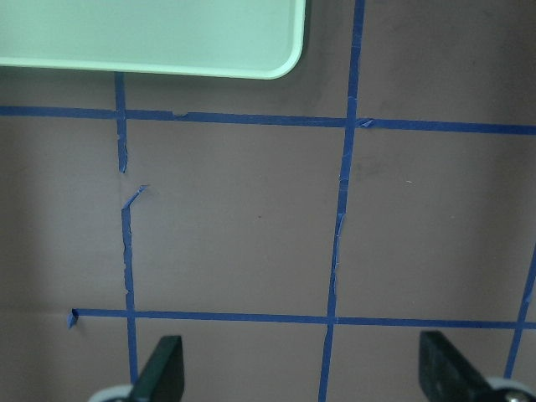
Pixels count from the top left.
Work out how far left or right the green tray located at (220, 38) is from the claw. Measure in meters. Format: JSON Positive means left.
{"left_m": 0.064}
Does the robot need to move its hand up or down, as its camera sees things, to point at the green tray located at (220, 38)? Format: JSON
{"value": "up"}
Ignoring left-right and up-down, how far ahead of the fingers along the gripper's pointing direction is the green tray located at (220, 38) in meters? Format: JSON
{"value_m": 0.253}
